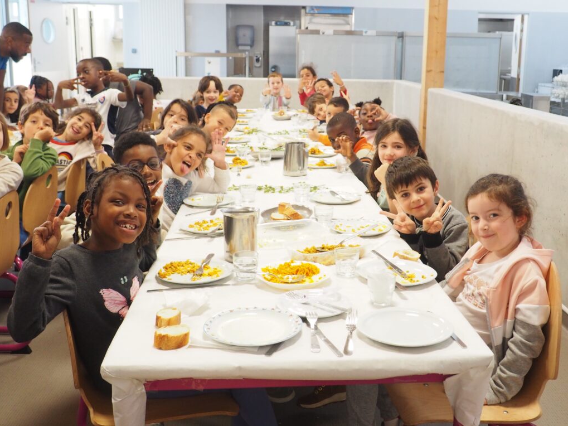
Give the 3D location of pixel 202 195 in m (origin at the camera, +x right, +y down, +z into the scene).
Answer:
(-0.38, -0.08, 2.82)

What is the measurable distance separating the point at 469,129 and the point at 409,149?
5.84ft

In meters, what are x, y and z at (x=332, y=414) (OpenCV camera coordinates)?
(0.18, 0.75, 2.27)

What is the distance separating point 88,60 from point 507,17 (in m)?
8.90

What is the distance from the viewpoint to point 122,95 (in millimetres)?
5117

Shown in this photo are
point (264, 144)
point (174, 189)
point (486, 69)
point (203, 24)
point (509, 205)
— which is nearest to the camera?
point (509, 205)

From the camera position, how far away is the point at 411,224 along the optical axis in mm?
2164

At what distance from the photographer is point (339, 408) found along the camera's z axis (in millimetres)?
2303

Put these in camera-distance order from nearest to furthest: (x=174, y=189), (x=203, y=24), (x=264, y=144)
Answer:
(x=174, y=189) < (x=264, y=144) < (x=203, y=24)

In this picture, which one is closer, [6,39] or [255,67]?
[6,39]

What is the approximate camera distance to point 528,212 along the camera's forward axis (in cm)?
179

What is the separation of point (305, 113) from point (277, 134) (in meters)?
1.63

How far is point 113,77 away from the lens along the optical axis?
201 inches

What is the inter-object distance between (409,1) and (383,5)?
0.46 m

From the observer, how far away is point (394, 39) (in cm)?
891

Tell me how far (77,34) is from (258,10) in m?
5.45

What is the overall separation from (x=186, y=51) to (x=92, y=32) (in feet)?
16.4

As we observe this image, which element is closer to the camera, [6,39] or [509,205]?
[509,205]

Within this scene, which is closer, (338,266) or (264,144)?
(338,266)

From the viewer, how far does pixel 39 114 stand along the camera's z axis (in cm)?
371

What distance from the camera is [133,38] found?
1246cm

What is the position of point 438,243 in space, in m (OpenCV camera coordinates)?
(0.52, 0.10, 2.06)

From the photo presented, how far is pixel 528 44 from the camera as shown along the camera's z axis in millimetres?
10893
